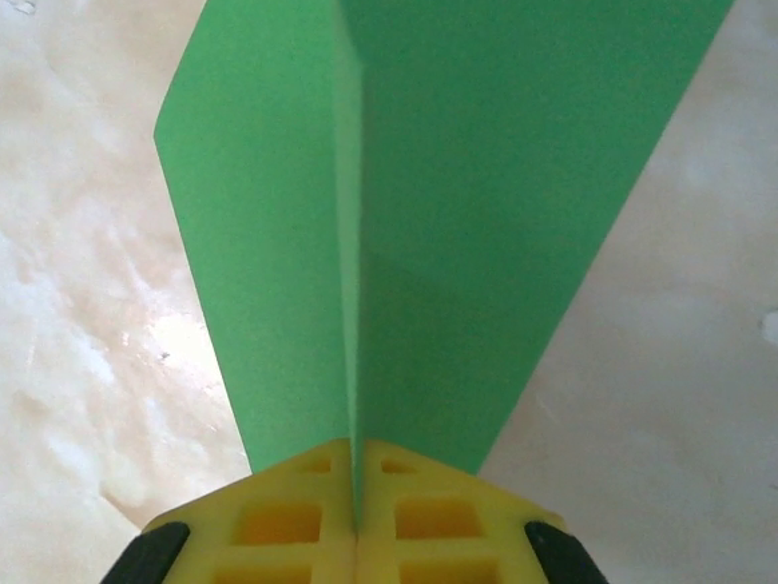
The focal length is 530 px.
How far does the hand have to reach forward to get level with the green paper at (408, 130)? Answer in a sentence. Measured along the approach axis, the fingertips are short of the green paper at (408, 130) by 3.7 centimeters.
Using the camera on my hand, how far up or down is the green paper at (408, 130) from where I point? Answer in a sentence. Relative to where the jaws point in the wrist view, the green paper at (408, 130) is 5.2 centimeters up.
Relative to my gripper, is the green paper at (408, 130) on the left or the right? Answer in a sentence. Horizontally, the green paper at (408, 130) is offset from the gripper to the right.
